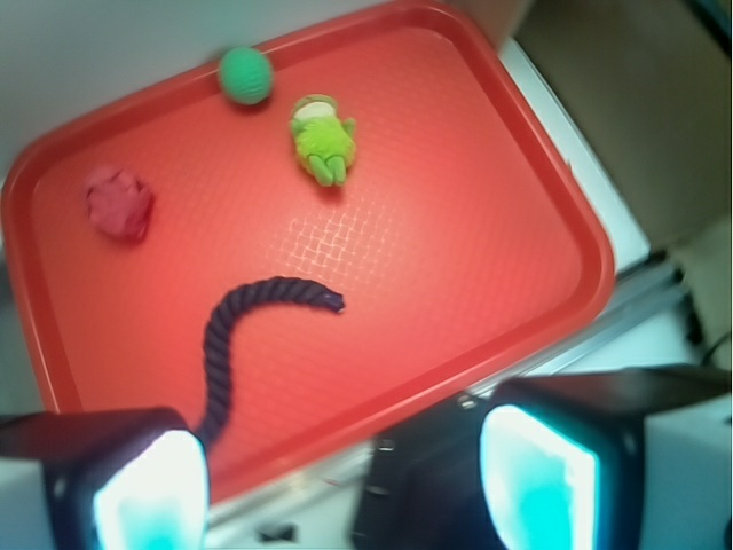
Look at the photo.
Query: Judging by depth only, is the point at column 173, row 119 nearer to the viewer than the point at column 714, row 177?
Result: no
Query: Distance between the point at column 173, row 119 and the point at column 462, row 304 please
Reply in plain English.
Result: Looks like 25.9 centimetres.
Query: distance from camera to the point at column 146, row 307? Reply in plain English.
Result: Somewhere near 26.1 centimetres.
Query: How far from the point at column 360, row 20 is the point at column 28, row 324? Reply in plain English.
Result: roughly 33.7 centimetres
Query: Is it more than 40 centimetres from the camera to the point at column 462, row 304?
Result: no
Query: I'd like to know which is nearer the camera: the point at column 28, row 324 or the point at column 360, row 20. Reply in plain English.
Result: The closer one is the point at column 28, row 324.
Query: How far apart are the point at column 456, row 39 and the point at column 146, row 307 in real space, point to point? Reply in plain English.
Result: They're about 32.2 centimetres apart.
